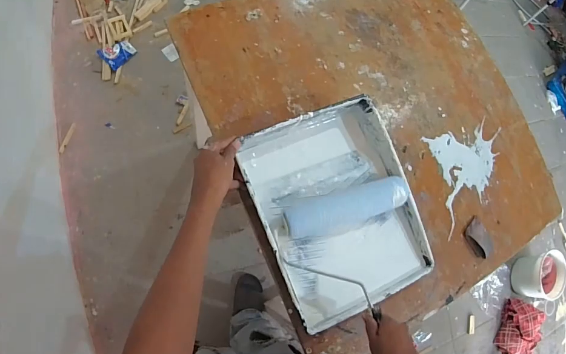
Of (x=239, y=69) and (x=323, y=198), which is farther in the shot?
(x=239, y=69)

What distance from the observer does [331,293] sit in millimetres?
621

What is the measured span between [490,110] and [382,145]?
1.274 feet

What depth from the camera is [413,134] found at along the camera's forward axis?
766mm

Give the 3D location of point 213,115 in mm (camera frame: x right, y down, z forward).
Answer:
(-131, -117, 693)

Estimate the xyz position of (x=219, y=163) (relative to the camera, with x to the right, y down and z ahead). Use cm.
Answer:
(-9.2, -1.9, 53.6)

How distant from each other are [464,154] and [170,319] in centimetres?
71.5

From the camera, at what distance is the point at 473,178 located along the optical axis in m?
0.772

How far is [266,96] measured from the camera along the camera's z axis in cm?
72.4

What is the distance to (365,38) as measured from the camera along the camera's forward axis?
0.810 meters

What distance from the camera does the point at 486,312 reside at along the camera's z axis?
5.095ft

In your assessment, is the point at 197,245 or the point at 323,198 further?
the point at 323,198

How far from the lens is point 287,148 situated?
27.54 inches

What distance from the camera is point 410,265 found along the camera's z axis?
25.72 inches

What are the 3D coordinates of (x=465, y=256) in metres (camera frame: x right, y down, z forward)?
(0.402, 0.166, 0.727)

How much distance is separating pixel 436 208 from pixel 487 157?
209mm

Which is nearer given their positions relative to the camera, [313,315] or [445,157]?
[313,315]

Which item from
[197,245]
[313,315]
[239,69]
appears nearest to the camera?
[197,245]

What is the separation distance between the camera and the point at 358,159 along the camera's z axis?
0.704m

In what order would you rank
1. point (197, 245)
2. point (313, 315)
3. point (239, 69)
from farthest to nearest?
point (239, 69), point (313, 315), point (197, 245)

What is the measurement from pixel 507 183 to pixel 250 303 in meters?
0.991

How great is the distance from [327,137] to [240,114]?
171 mm

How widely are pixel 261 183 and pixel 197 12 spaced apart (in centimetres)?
41.2
